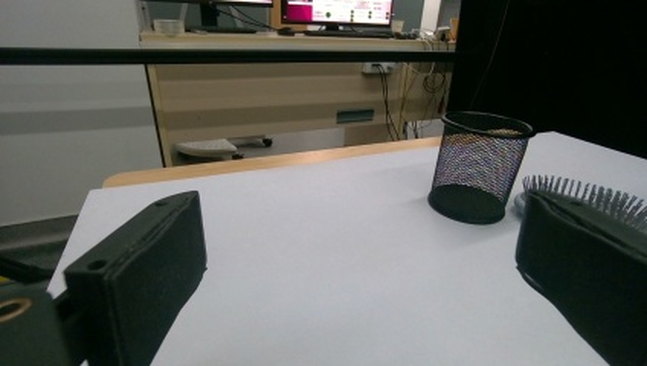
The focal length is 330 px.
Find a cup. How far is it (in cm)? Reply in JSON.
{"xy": [486, 138], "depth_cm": 30.3}
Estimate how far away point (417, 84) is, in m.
1.72
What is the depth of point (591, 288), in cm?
6.8
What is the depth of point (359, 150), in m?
0.59
